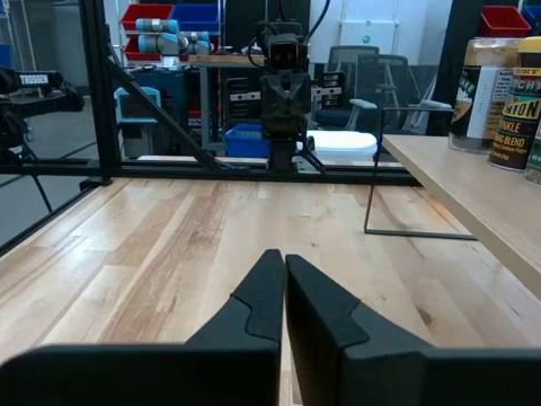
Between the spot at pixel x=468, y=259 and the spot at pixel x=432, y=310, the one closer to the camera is the spot at pixel x=432, y=310.
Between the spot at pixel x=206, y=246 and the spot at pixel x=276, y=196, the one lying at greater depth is the spot at pixel x=276, y=196.
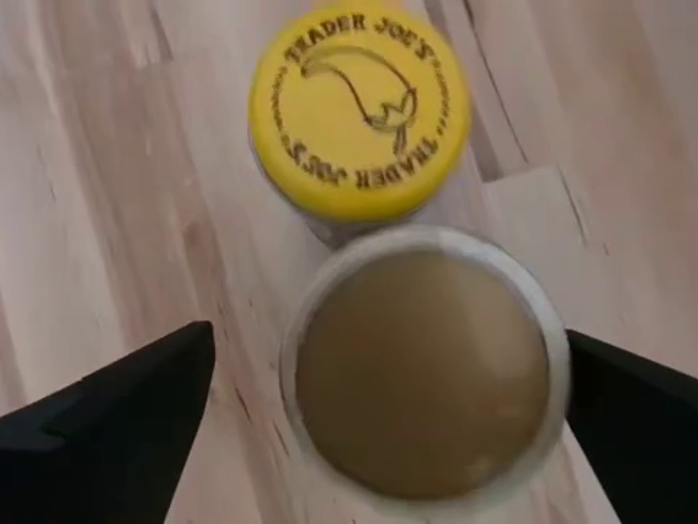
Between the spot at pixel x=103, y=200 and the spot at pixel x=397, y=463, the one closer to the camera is the spot at pixel x=397, y=463.
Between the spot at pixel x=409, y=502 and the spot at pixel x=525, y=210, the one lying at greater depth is the spot at pixel x=525, y=210.
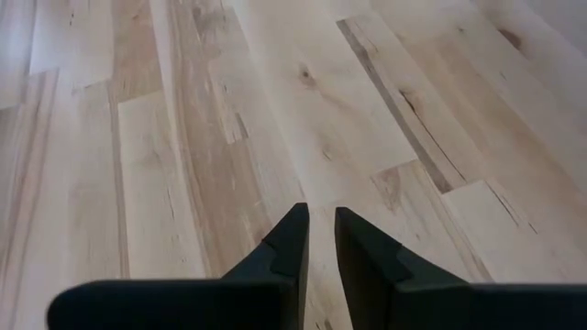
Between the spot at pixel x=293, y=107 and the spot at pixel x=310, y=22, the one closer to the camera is the spot at pixel x=293, y=107.
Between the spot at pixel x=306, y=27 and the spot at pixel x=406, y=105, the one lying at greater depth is the spot at pixel x=306, y=27.
